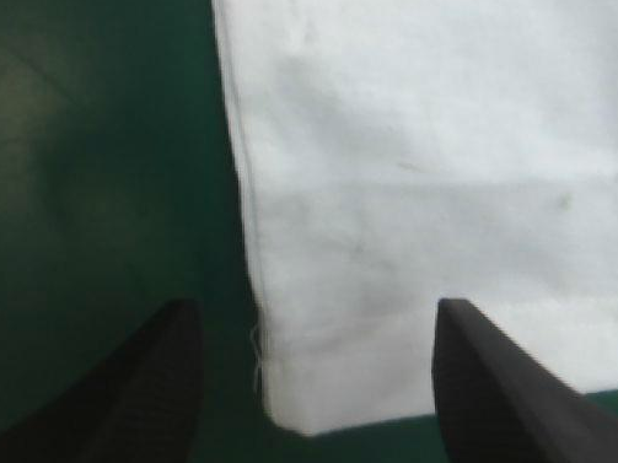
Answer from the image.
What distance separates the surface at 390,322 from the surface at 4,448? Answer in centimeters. 9.4
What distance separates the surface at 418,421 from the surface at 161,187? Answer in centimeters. 8.9
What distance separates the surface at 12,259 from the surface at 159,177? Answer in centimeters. 3.6
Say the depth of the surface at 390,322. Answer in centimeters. 14.8
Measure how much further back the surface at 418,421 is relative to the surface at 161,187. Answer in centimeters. 3.6
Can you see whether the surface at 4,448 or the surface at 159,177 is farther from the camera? surface at 159,177
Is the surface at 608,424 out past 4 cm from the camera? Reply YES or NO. YES
